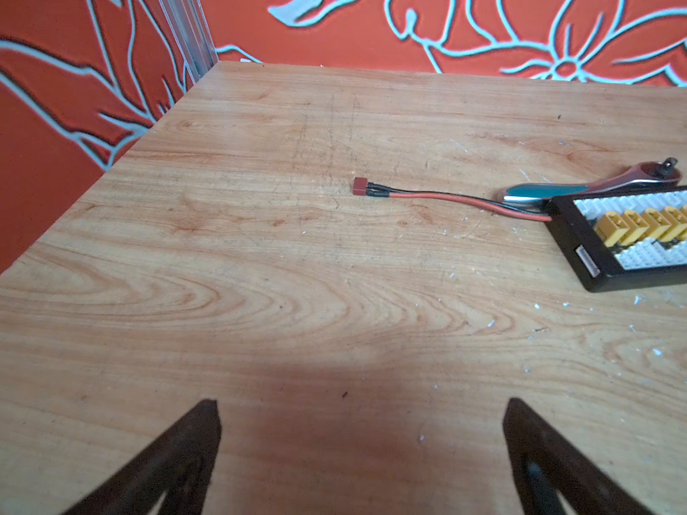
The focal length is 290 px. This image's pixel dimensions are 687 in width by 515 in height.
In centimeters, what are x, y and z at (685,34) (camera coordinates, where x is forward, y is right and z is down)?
(31.3, 40.8, -24.9)

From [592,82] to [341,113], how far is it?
13.67 inches

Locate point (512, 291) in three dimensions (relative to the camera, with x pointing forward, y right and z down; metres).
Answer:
(0.181, 0.110, 0.020)

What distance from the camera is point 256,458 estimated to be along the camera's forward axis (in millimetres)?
141

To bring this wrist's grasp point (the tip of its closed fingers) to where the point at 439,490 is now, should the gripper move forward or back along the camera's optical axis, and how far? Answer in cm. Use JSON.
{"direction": "forward", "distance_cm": 3.2}

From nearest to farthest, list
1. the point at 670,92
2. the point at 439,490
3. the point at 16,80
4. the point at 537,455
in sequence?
the point at 537,455 → the point at 439,490 → the point at 16,80 → the point at 670,92

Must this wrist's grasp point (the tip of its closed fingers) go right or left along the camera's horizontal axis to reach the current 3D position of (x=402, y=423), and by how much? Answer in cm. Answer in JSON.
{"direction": "right", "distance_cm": 2.5}

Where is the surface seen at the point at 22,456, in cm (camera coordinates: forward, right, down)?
(15.0, -15.3, 8.9)

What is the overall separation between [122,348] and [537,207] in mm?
295

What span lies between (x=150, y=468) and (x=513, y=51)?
0.49 m

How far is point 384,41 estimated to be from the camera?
1.240 ft

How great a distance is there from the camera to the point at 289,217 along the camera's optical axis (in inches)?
9.12

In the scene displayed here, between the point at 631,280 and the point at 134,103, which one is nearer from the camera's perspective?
the point at 631,280

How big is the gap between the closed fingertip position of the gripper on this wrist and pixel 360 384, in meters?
0.06

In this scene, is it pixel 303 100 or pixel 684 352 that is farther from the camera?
pixel 303 100

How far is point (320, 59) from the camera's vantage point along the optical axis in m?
0.41

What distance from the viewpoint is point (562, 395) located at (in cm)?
14.5

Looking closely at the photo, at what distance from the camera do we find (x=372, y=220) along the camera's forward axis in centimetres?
22.3

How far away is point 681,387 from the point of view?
14.3cm

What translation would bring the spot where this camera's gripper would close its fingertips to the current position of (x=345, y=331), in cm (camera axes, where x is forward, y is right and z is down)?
(7.8, -0.4, -0.7)

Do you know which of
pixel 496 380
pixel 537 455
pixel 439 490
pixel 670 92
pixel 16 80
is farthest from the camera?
pixel 670 92

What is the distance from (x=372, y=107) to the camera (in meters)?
0.33

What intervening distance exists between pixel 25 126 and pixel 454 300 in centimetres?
36.1

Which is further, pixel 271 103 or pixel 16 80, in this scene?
pixel 271 103

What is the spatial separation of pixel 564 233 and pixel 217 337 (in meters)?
0.24

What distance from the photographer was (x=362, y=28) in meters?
0.37

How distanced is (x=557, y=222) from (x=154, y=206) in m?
0.32
